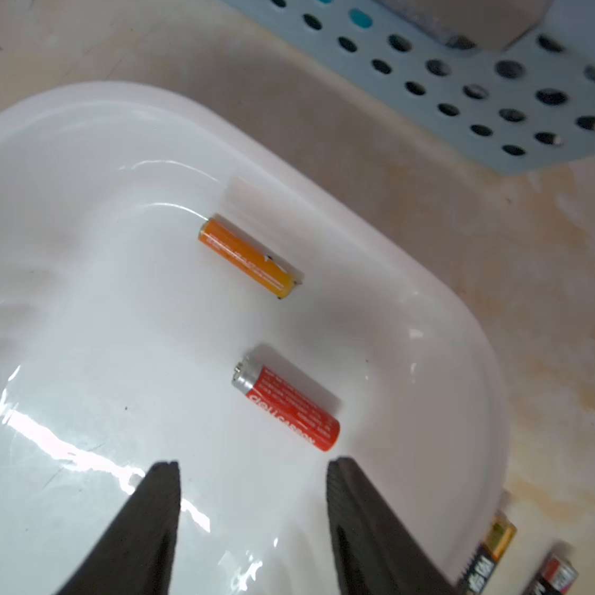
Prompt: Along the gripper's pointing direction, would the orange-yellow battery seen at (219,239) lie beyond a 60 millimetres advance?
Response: Yes

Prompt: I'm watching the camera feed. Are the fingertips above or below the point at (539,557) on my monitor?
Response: Above

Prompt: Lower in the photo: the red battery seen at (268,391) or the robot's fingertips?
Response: The robot's fingertips

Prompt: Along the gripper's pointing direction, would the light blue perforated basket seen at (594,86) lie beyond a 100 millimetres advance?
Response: No

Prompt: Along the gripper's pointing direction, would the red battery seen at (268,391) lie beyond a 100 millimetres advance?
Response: No

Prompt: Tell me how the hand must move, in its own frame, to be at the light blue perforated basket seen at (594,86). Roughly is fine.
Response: Right 4 inches, then up 4 inches, then forward 2 inches

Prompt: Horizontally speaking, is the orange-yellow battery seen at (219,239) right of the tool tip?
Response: No

